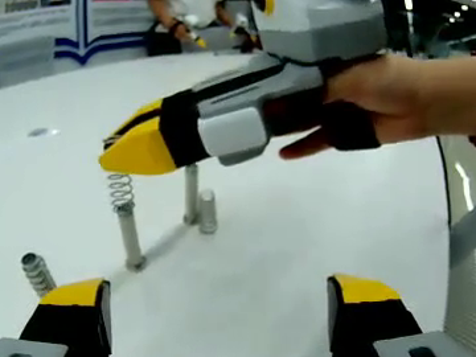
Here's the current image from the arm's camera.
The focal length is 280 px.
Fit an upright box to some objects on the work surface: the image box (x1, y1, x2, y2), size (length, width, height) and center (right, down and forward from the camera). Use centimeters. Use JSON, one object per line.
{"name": "grey metal cylinder", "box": [115, 204, 145, 271], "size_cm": [1.3, 1.0, 5.7], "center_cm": [-7.7, 4.8, 19.2]}

